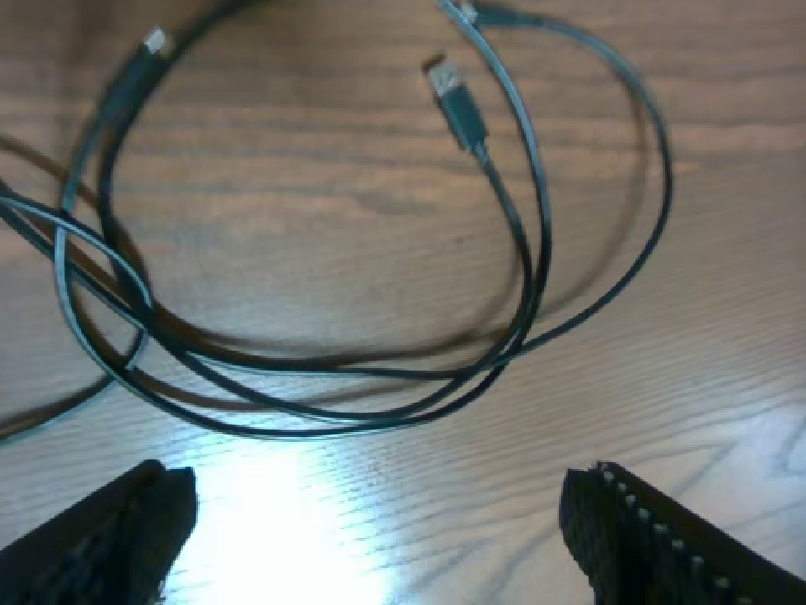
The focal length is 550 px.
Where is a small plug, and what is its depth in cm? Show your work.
Position in the image: (455, 101)
Endpoints: (436, 60), (478, 148)
Size in the image = sqrt((478 - 436)^2 + (148 - 60)^2) = 98 px
Actual size ≈ 4.3 cm
Distance from the camera = focal length * actual size / size in the image = 550 * 4.3 / 98 = 24.1 cm
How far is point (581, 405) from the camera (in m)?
0.31
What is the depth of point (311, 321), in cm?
24.5
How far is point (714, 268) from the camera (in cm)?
32.7
